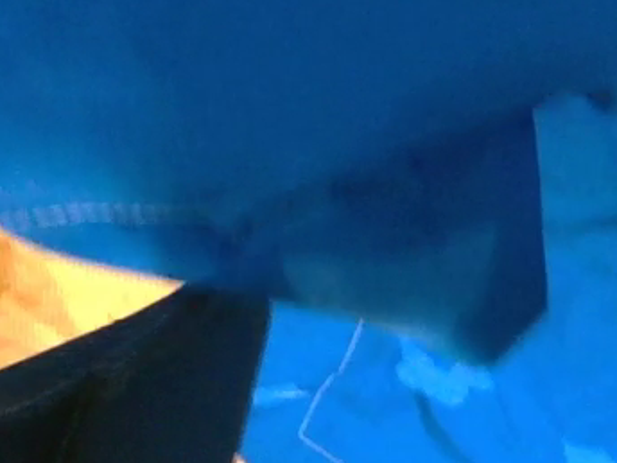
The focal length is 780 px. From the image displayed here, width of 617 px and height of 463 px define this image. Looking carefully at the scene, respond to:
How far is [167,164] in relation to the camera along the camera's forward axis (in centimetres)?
13.3

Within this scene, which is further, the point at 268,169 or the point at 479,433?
the point at 479,433

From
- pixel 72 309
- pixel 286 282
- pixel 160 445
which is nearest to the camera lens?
pixel 160 445

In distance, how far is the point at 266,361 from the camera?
0.302m

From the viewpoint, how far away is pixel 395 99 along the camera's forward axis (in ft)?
0.409

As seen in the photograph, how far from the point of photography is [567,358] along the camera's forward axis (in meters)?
0.208

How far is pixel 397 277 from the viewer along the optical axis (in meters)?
0.133

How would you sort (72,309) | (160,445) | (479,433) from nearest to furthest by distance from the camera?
(160,445) < (479,433) < (72,309)

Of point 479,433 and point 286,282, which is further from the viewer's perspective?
point 479,433

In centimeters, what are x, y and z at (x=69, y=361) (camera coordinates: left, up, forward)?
(3.0, -1.7, 11.1)

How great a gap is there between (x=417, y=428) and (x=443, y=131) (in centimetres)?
17.8

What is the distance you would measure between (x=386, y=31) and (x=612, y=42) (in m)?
0.037

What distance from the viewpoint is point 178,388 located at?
11.4cm

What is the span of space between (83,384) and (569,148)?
0.097m

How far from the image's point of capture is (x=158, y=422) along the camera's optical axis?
0.352ft

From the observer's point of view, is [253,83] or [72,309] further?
[72,309]

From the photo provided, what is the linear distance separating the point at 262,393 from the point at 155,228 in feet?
0.649

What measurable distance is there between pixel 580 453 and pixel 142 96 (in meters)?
0.177

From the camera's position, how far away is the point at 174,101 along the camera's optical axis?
0.430 ft

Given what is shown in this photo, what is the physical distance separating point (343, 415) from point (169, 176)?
189 mm

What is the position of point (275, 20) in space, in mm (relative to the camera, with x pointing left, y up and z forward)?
(5, 34, 127)

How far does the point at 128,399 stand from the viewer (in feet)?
0.326

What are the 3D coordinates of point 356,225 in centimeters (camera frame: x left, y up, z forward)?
(-0.8, 0.1, 13.3)
